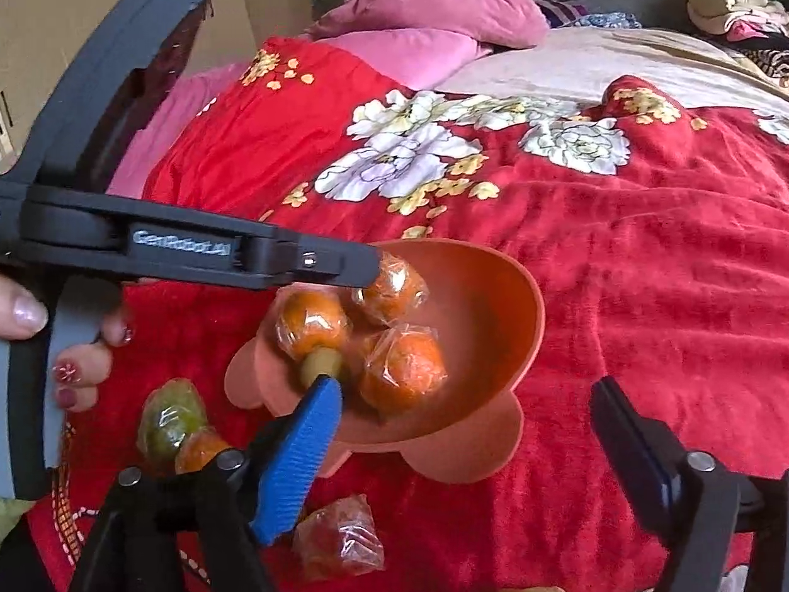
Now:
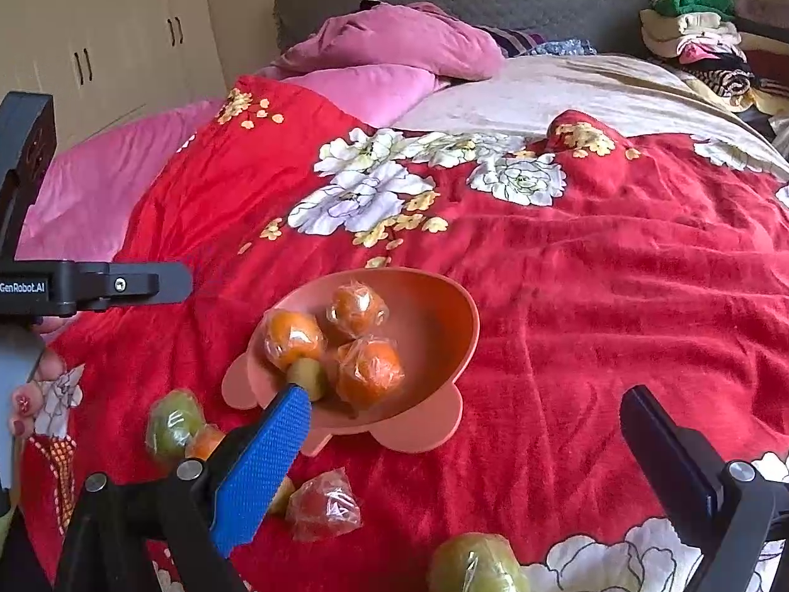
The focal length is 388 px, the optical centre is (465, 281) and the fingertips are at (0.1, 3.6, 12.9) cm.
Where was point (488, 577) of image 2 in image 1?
out of view
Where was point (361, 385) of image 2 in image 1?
[390, 388]
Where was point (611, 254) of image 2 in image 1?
[690, 233]
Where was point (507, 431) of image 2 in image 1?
[575, 454]
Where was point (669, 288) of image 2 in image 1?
[759, 277]
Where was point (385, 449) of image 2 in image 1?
[418, 475]
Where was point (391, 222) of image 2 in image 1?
[432, 187]
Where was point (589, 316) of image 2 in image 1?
[672, 307]
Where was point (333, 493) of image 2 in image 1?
[350, 527]
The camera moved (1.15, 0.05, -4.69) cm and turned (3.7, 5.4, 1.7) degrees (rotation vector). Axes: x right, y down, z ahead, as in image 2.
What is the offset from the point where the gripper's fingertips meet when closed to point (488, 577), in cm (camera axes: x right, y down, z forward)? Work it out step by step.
In image 1: out of view, so can't triangulate
Depth ≈ 11.1 cm
Right of the camera ≈ 0.9 cm
Down from the camera ≈ 10.8 cm
Offset = (right, down, depth) − fingertips = (0.9, 10.8, 11.1) − (0.1, 3.6, 12.9) = (0.8, 7.2, -1.8) cm
Between the fingers? no
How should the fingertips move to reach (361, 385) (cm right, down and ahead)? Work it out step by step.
In image 1: (390, 388)
Lens distortion: small
With the camera's turn undone = (390, 388) rotated by (-3.7, -5.4, -1.7) degrees = (353, 421)
Disparity in y = 421 − 385 = 36 px
Pixels from centre = 421 − 281 = 140 px
Depth = (focal length × move down − pixels from centre × move ahead) ÷ disparity = (388 × 0.05 − 140 × (-4.69)) ÷ 36 = (19.4 − (-656.6)) ÷ 36 = 676 ÷ 36 = 18.8 cm
Right of the camera ≈ -5.3 cm
Down from the camera ≈ 5.3 cm
Offset = (right, down, depth) − fingertips = (-5.3, 5.3, 18.8) − (0.1, 3.6, 12.9) = (-5.4, 1.7, 5.9) cm
Between the fingers? no
